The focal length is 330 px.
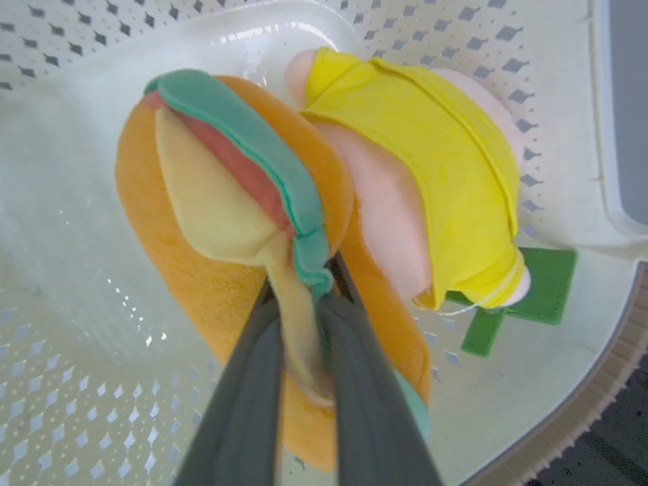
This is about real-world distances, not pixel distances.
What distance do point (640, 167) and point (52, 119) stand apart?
0.49m

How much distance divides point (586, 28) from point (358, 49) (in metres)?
0.12

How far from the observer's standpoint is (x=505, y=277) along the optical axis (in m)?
0.13

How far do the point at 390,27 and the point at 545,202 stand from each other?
0.383ft

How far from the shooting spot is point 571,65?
0.11 meters

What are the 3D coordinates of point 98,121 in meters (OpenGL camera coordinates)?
(-0.126, 0.068, -0.176)

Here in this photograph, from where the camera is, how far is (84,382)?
0.20m

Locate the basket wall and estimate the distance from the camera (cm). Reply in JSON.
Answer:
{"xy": [561, 101], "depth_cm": 12.2}

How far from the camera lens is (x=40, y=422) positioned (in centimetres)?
16.6

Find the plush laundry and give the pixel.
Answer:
(238, 202)

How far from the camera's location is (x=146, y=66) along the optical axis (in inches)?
6.83

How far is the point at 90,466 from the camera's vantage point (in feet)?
0.54

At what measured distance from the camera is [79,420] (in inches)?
7.14

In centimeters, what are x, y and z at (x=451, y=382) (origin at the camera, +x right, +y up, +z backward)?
(6.2, -6.8, -16.3)

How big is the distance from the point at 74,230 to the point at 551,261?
0.25 metres

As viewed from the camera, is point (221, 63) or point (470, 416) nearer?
point (470, 416)

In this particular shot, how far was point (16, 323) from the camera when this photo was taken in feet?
0.58

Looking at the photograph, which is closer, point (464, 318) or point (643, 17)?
point (464, 318)

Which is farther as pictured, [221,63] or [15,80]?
[221,63]
